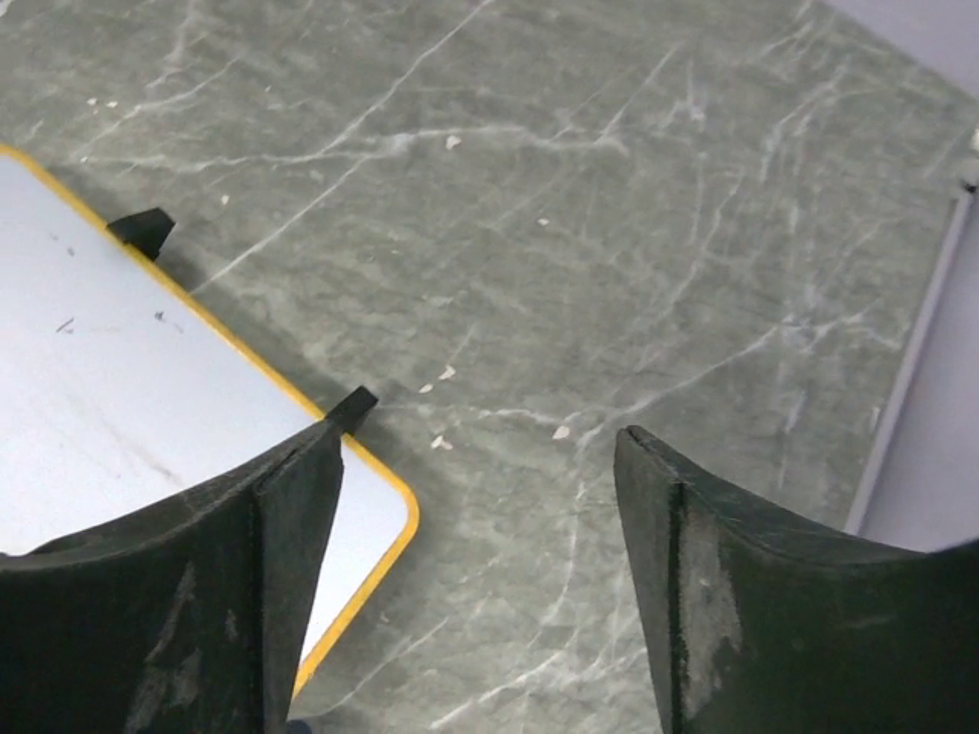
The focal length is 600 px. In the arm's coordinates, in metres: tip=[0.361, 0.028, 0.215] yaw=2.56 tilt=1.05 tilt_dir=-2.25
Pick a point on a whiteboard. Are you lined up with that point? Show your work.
Whiteboard: at (133, 401)
Spot straight below the gripper: (434, 447)
Offset right in the picture ≈ -0.141 m
Offset up in the picture ≈ 0.018 m
Picture right, in the arm's axes = (cos(yaw), sin(yaw)) = (cos(2.56), sin(2.56)) = (-0.836, 0.549)
Picture up, in the arm's axes = (-sin(yaw), cos(yaw)) = (-0.549, -0.836)
Move = offset right × picture right + offset up × picture up = -0.141 × (-0.836, 0.549) + 0.018 × (-0.549, -0.836) = (0.108, -0.092) m
Target = tip + move = (0.361, 0.028) + (0.108, -0.092) = (0.469, -0.064) m
Distance to move = √(0.108² + (-0.092)²) = 0.142 m
Lined up (within 0.02 m)? 0.142 ≥ 0.02, so no
